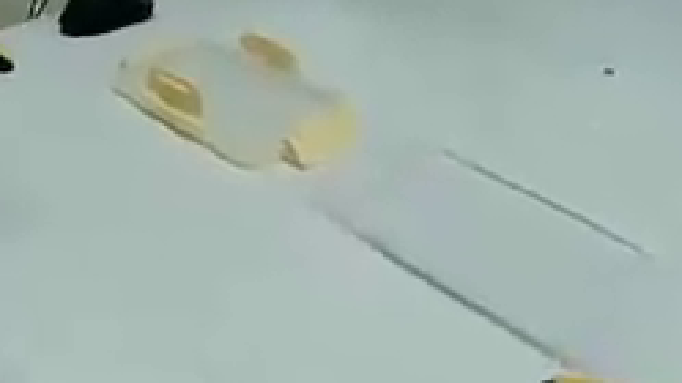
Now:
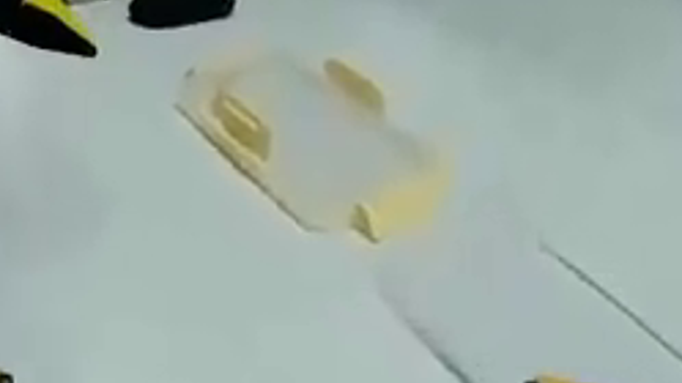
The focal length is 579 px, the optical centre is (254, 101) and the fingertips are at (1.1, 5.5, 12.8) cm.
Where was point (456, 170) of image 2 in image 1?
[371, 110]
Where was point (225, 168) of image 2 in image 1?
[162, 132]
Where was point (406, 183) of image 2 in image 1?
[324, 122]
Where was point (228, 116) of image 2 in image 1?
[162, 86]
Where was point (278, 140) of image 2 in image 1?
[207, 101]
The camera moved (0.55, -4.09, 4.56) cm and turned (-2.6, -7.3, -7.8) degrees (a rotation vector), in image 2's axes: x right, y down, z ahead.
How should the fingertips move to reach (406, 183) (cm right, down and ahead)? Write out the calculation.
In image 1: (324, 122)
Lens distortion: small
Corrected for the turn = (324, 122) rotated by (2.6, 7.3, 7.8) degrees = (398, 111)
Shift in y = 111 - 183 = -72 px
Pixels from centre = 111 - 101 = 10 px
Depth = (focal length * move down - pixels from centre * move ahead) / shift = (579 * (-4.09) - 10 * 4.56) / (-72) = (-2368.11 - 45.6) / (-72) = -2413.71 / (-72) = 33.5 cm
Right of the camera: about 9.0 cm
Down from the camera: about 4.9 cm
Offset = (right, down, depth) - fingertips = (9.0, 4.9, 33.5) - (1.1, 5.5, 12.8) = (7.9, -0.6, 20.7) cm
Would the fingertips close on that exact spot? no
